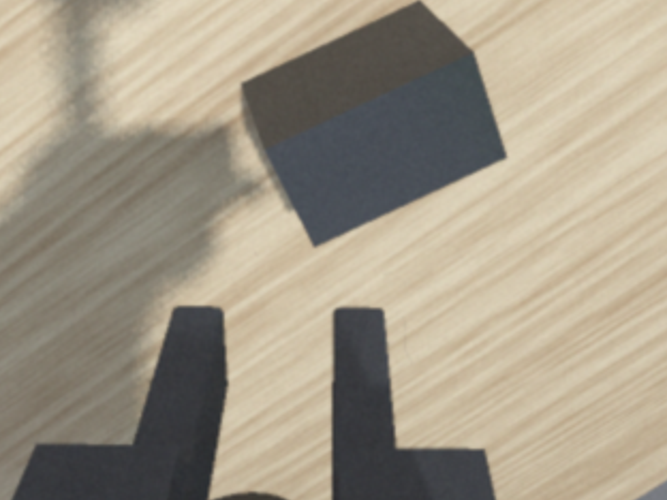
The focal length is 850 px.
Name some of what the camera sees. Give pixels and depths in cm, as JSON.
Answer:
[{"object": "block", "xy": [375, 120], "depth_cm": 32.3}]

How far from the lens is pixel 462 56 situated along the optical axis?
31.7 centimetres

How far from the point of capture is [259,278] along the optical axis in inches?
17.09

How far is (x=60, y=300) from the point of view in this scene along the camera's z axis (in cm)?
41.2

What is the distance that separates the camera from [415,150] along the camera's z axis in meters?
0.336

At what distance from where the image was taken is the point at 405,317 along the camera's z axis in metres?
0.473
